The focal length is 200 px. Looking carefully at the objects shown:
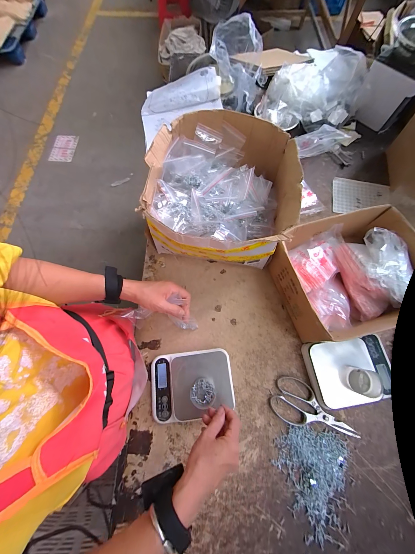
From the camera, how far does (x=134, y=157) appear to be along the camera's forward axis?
2.066 m

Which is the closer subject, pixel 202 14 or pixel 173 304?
pixel 173 304

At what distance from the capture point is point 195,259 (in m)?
0.604

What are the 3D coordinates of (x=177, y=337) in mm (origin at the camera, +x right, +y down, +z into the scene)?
(-80, 159, 537)

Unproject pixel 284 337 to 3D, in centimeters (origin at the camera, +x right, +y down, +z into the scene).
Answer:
(20.4, 15.8, 53.4)

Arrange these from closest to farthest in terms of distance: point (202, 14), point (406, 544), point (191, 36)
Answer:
point (406, 544), point (202, 14), point (191, 36)

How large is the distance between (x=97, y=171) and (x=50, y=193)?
0.491 meters

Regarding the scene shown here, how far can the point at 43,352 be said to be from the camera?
0.738ft

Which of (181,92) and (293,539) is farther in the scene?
(181,92)

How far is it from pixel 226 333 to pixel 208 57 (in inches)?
43.34

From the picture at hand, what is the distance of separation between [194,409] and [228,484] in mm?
178

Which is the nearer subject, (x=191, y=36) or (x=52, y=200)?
(x=191, y=36)

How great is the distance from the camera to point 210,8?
0.673 meters

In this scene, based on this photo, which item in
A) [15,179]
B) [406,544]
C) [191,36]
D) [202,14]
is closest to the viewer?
[406,544]

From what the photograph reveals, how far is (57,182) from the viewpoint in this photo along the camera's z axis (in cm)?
188.5

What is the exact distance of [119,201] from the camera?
5.816 feet

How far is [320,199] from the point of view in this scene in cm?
67.0

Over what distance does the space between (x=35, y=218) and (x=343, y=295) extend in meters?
2.352

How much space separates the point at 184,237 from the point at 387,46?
102.2 cm

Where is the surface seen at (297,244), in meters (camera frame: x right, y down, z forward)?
(0.242, -0.086, 0.546)

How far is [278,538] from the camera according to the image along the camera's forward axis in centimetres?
41.4

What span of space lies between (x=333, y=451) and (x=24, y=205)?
8.531 ft

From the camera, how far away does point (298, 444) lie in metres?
0.456
